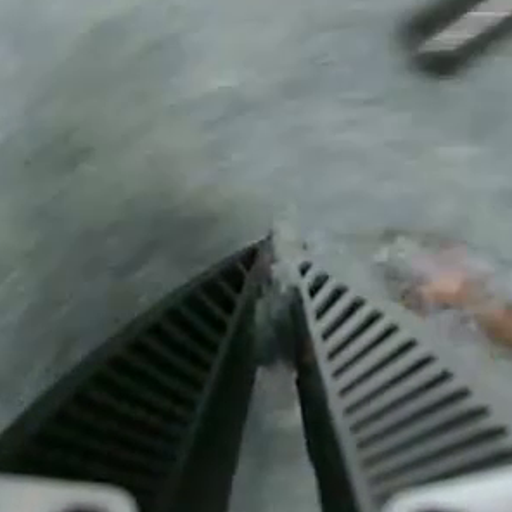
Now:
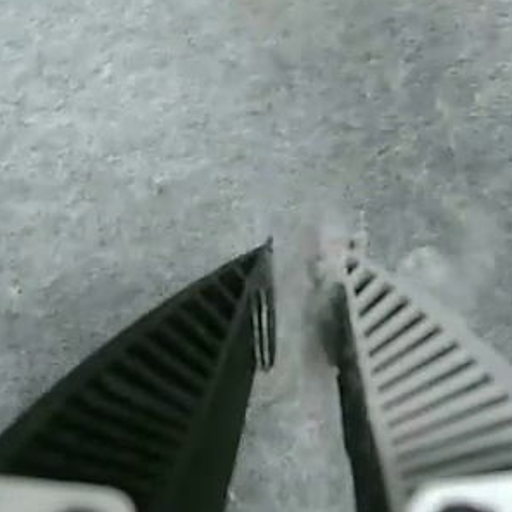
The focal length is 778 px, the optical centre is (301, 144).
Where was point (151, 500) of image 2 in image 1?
on the gripper
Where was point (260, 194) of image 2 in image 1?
[213, 13]
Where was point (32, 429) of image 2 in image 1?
on the gripper
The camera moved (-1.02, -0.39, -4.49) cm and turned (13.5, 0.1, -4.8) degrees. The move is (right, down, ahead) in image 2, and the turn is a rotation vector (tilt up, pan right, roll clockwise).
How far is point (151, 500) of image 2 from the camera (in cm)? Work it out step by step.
Same point in image 1: it moves with the camera, so can't triangulate
Estimated depth ~ 8.0 cm
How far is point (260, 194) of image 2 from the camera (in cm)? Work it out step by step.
Same point in image 1: (213, 13)
Lens distortion: small
Corrected for the turn = (213, 13) rotated by (-13.5, -0.1, 4.8) degrees = (216, 191)
Shift in x = 216 - 260 = -44 px
Pixels from centre = 216 - 301 = -85 px
Depth = (focal length * move right - pixels from centre * move ahead) / shift = (778 * (-1.02) - (-85) * (-4.49)) / (-44) = (-793.56 - 381.65) / (-44) = -1175.21 / (-44) = 26.7 cm
